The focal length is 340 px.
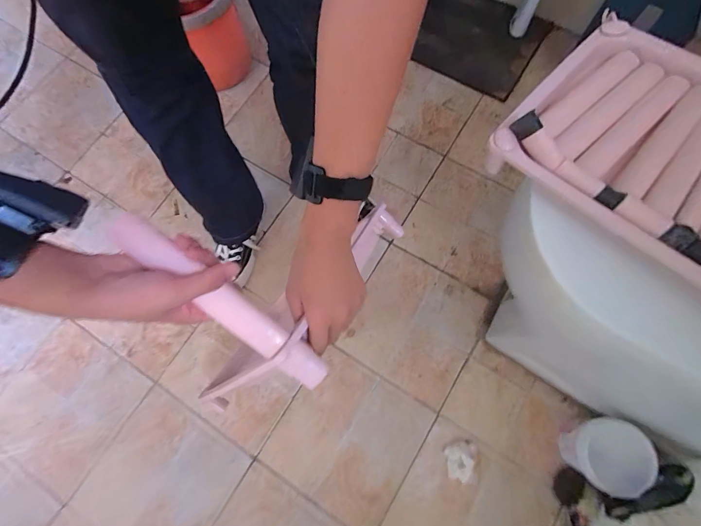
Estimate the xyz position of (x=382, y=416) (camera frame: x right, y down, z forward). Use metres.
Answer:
(0.072, 0.345, 0.768)

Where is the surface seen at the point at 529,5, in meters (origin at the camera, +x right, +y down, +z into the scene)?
(0.487, -0.702, 0.929)

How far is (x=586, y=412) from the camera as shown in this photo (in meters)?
0.73

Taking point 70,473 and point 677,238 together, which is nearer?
point 677,238

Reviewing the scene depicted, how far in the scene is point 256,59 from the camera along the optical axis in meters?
1.06

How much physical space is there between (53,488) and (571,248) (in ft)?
3.59

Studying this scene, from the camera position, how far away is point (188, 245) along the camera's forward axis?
311mm

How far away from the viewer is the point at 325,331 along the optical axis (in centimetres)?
34.6

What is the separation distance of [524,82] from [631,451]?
95.3 cm

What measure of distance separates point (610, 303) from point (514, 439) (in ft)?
1.59

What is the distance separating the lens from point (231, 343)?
81.4 centimetres

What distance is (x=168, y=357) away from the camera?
0.82 metres

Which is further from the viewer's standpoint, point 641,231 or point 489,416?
point 489,416

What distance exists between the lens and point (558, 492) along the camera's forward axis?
0.68m

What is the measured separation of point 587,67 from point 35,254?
662mm

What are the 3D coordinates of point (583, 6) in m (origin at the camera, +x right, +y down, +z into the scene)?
(0.586, -0.646, 0.859)

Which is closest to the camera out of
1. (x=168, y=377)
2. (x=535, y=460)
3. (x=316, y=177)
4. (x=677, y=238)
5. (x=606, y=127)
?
(x=316, y=177)

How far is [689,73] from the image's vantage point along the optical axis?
0.45 metres

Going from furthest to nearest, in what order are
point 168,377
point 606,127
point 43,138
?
point 43,138
point 168,377
point 606,127

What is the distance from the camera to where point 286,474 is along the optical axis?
0.73 m

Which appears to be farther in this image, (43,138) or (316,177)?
(43,138)

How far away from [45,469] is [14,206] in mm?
808

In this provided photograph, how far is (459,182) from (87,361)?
40.82 inches
